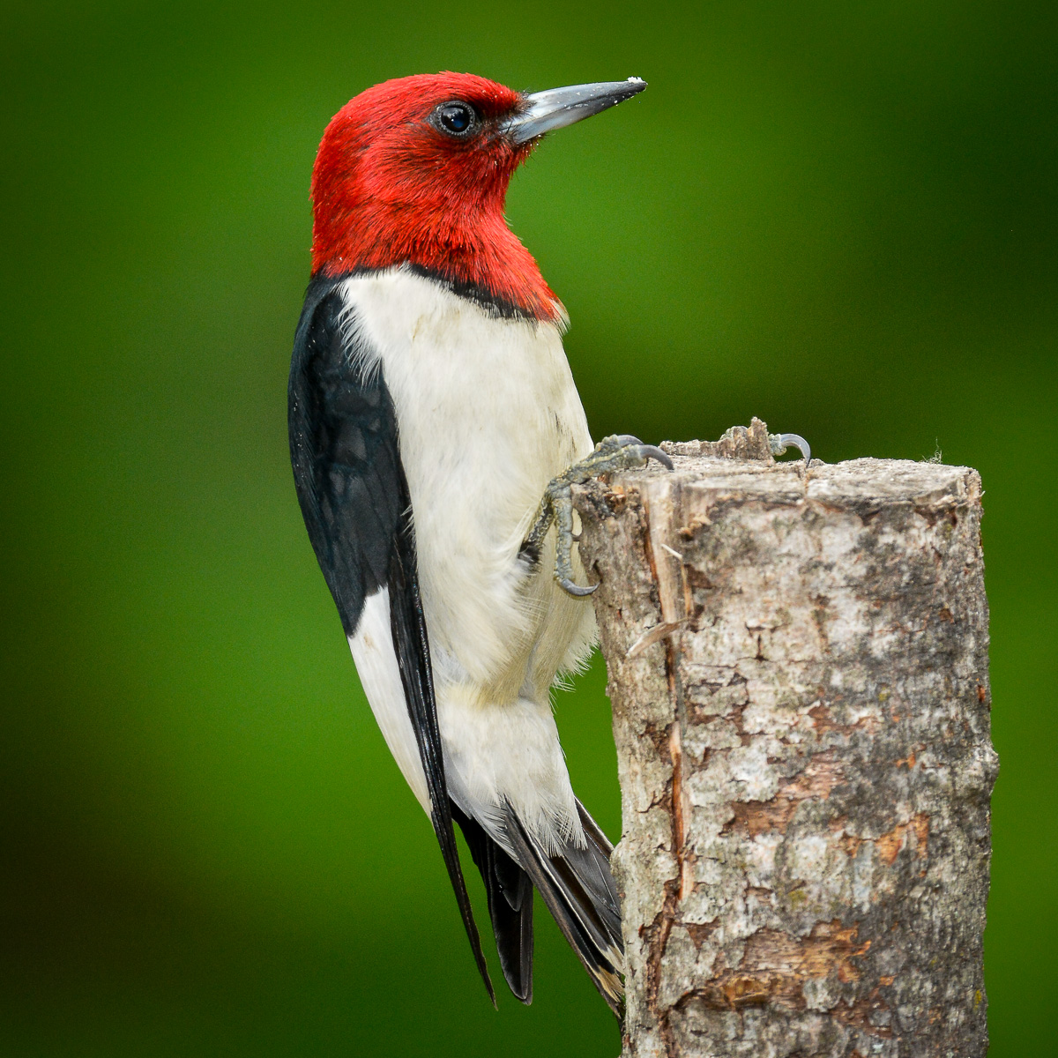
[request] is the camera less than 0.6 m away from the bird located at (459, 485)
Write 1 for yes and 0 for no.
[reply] 1
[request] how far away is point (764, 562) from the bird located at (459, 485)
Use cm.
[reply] approximately 7.1 cm
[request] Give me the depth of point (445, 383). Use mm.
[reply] approximately 315 mm
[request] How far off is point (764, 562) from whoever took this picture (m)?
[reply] approximately 0.268 m
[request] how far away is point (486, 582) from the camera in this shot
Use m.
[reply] approximately 0.322 m
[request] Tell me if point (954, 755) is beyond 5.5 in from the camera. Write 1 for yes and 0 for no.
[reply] 1
